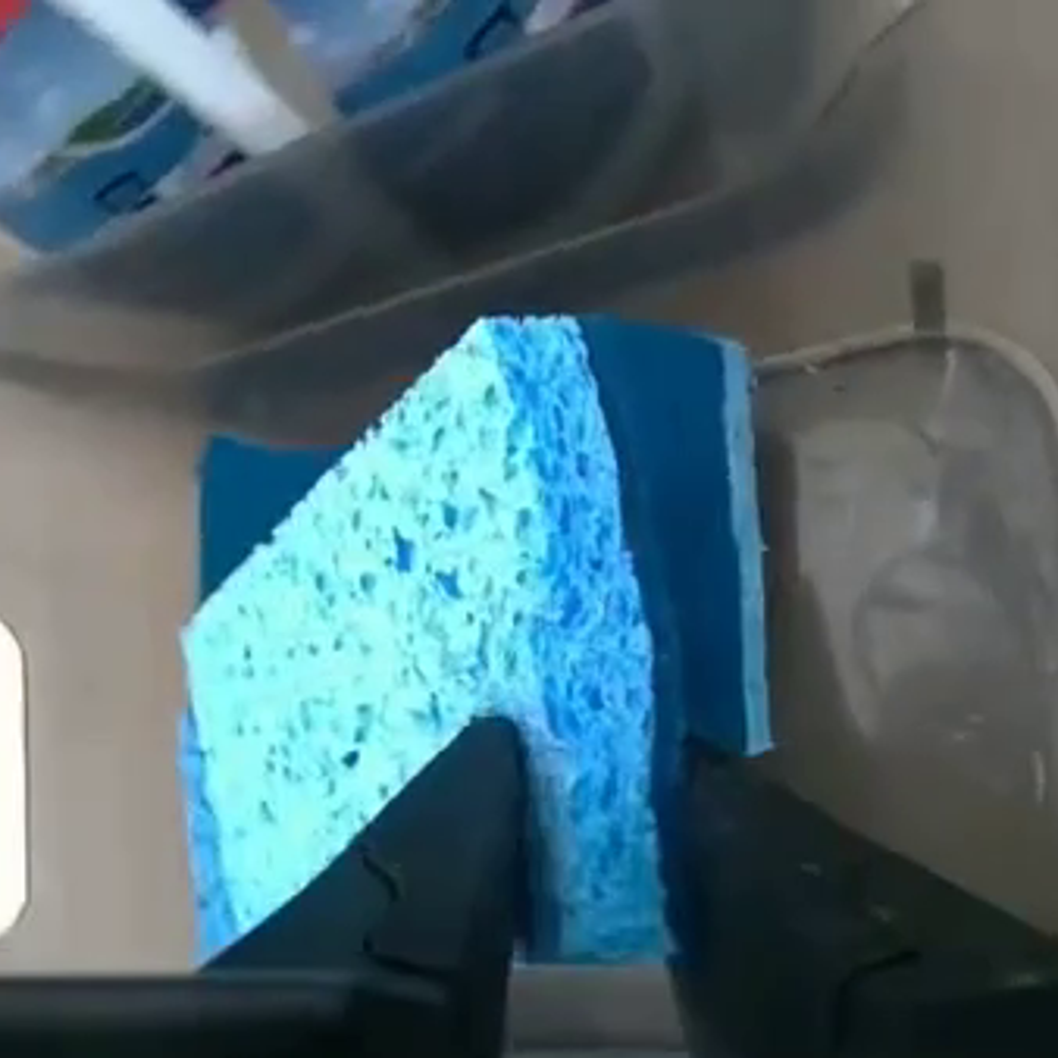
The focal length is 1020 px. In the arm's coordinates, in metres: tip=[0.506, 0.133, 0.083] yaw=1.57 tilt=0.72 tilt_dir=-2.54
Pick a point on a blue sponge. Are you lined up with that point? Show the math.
Blue sponge: at (461, 674)
Going straight down, the gripper lands at: (565, 750)
Offset right in the picture: about -0.008 m
Offset up in the picture: about 0.008 m
Picture right, in the arm's axes = (cos(yaw), sin(yaw)) = (cos(1.57), sin(1.57)) = (0.001, 1.000)
Picture up, in the arm's axes = (-sin(yaw), cos(yaw)) = (-1.000, 0.001)
Move = offset right * picture right + offset up * picture up = -0.008 * (0.001, 1.000) + 0.008 * (-1.000, 0.001) = (-0.008, -0.008) m
Target = tip + move = (0.506, 0.133) + (-0.008, -0.008) = (0.498, 0.125) m
Length of the move = sqrt((-0.008)^2 + (-0.008)^2) = 0.011 m
Lined up (within 0.02 m)? 0.011 < 0.02, so yes
